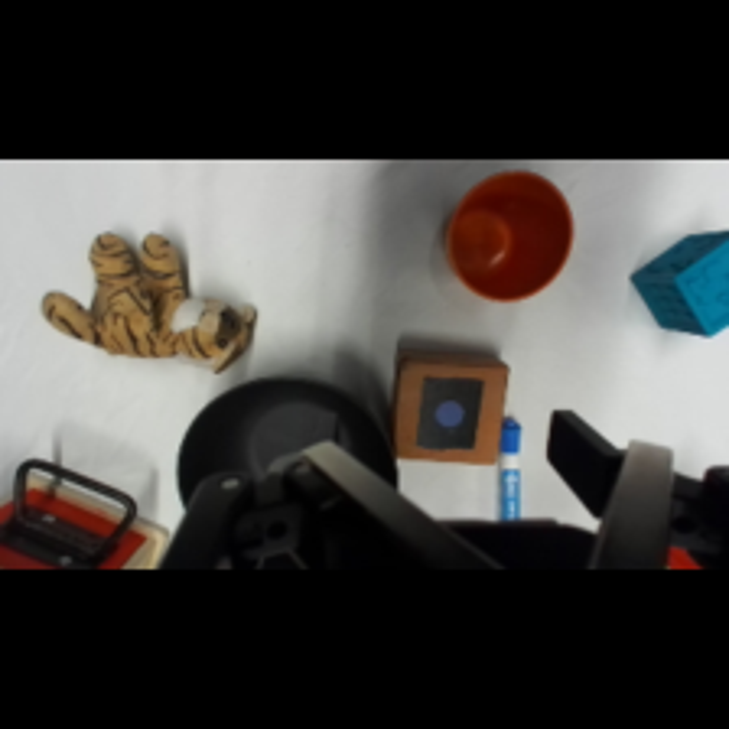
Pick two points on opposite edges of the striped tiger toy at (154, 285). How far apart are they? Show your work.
Real size: about 9.0 cm
Endpoints: (141, 355), (163, 240)
Size in pixels = sqrt((163 - 141)^2 + (355 - 240)^2) = 117 px
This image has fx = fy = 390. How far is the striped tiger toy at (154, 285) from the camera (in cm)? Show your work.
Distance = focal length * real size / size in pixels = 390 * 9.0 / 117 = 30.0 cm
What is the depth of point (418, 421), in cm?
32.5
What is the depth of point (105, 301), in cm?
29.4
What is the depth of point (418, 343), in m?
0.348
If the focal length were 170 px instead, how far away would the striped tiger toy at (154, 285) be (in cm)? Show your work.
Distance = focal length * real size / size in pixels = 170 * 9.0 / 117 = 13.1 cm
